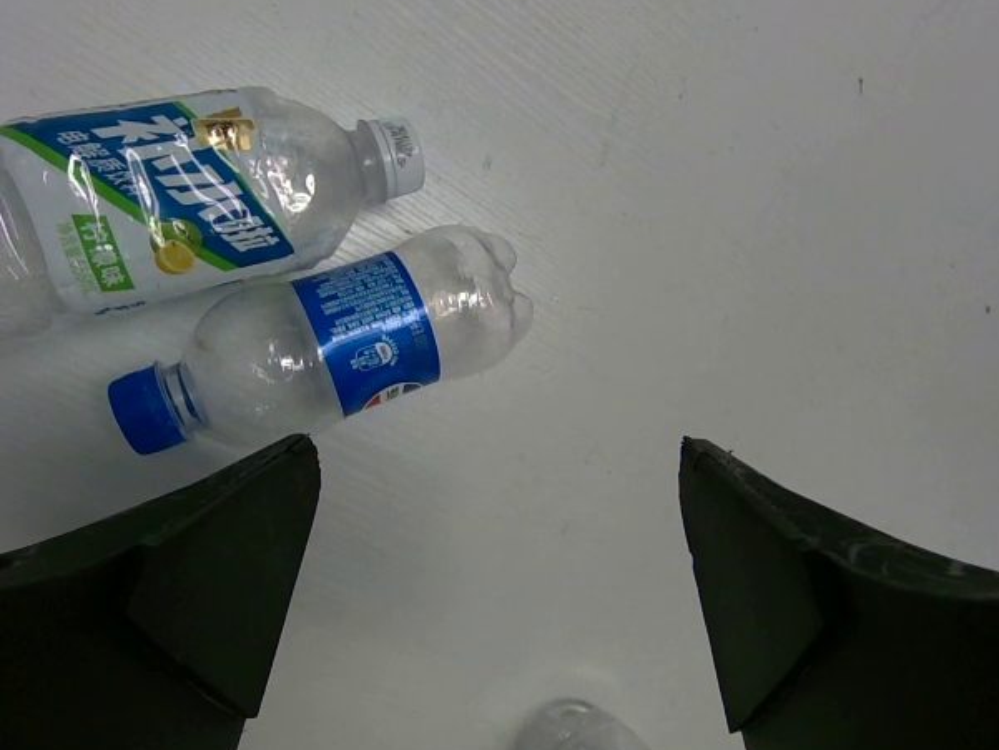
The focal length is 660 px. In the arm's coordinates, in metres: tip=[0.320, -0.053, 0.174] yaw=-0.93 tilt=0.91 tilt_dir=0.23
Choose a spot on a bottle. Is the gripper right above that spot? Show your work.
Bottle: pixel (135, 205)
Where the gripper would land: (373, 403)
Error right in the image ≈ -0.076 m
Error up in the image ≈ 0.065 m
Image right, in the arm's axes = (cos(yaw), sin(yaw)) = (cos(-0.93), sin(-0.93)) = (0.598, -0.802)
Image up, in the arm's axes = (-sin(yaw), cos(yaw)) = (0.802, 0.598)
Move = error right × image right + error up × image up = -0.076 × (0.598, -0.802) + 0.065 × (0.802, 0.598) = (0.007, 0.100) m
New position = tip + move = (0.320, -0.053) + (0.007, 0.100) = (0.327, 0.047) m
Distance to move = √(0.007² + 0.100²) = 0.100 m
Lined up (within 0.02 m)? 0.100 ≥ 0.02, so no
